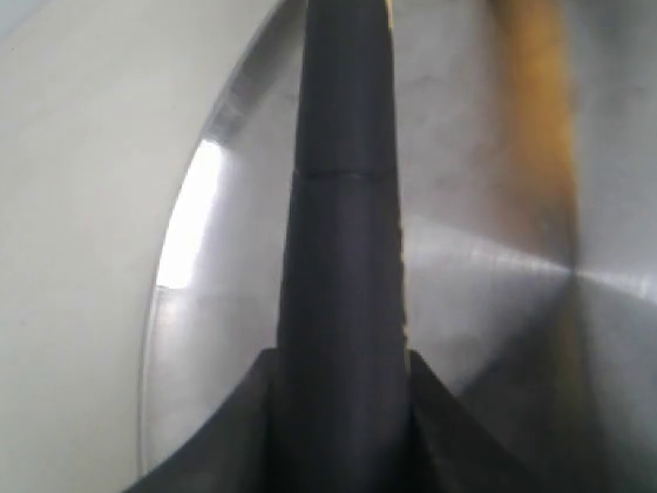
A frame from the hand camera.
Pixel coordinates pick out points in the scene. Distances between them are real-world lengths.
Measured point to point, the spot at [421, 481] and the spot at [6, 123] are 395mm apart.
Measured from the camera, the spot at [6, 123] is 381mm away.
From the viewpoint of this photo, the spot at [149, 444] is 181mm away.
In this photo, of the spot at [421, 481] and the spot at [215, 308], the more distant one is the spot at [215, 308].
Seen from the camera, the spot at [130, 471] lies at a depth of 203mm.
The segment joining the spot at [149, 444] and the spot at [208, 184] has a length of 83mm.
